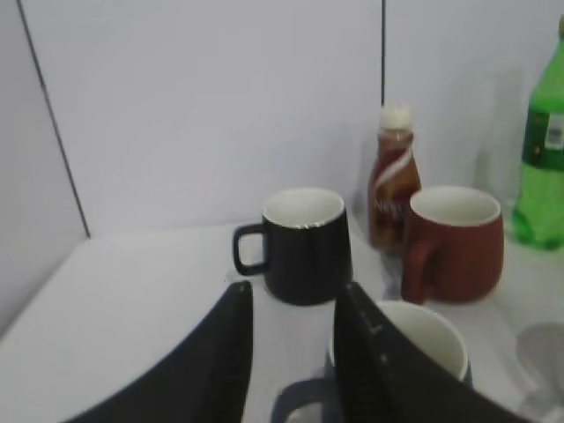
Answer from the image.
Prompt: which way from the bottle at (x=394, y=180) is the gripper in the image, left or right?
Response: left

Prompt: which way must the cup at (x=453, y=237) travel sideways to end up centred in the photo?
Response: left

